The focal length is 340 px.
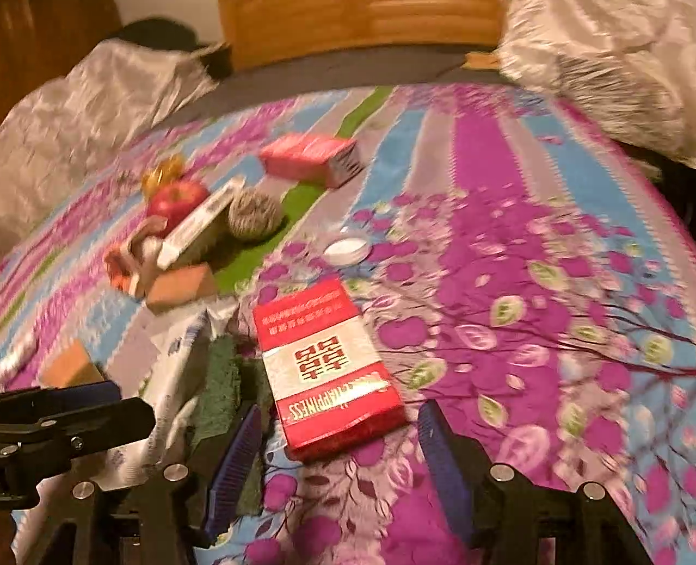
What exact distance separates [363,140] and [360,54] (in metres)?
0.995

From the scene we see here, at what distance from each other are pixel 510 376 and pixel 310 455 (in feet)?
0.354

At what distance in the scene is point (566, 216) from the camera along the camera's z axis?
23.8 cm

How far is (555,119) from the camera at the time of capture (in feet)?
1.420

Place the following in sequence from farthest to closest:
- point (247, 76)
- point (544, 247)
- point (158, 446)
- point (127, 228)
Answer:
point (247, 76), point (127, 228), point (544, 247), point (158, 446)

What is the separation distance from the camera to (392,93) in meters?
0.624

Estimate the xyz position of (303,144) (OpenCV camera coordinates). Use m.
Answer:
(-0.051, -0.165, 0.372)

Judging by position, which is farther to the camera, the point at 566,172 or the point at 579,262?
the point at 566,172

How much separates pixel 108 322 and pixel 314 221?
0.714 feet

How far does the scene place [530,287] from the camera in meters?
0.193

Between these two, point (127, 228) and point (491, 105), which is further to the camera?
point (491, 105)

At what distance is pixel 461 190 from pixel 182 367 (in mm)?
268

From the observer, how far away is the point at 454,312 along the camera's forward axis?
0.630 ft

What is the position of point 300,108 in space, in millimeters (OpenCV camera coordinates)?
(-96, -372, 637)

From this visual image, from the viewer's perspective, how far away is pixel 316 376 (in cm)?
15.4

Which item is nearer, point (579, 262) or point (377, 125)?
point (579, 262)

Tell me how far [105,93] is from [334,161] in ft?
5.215

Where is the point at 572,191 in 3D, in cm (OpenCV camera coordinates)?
(21.6, -9.5, 26.3)

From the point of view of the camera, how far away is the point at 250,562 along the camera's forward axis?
10.8cm

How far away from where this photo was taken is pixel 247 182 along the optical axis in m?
0.404

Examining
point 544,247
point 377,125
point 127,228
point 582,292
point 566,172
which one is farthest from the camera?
point 377,125

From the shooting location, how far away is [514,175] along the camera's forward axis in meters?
0.298

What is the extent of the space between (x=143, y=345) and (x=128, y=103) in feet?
5.227
